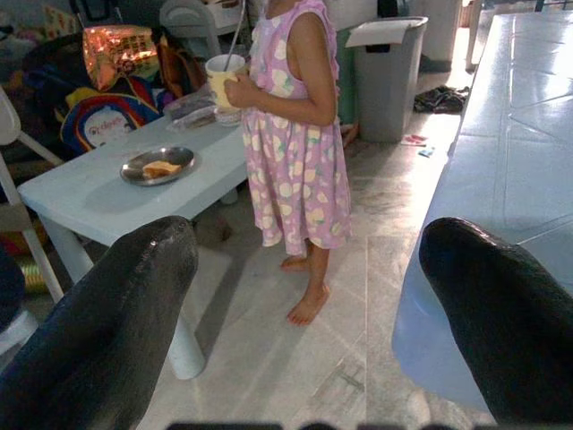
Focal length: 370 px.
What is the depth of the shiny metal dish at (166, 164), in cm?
88.5
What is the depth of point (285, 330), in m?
1.04
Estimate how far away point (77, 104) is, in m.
1.26
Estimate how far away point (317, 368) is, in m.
0.93
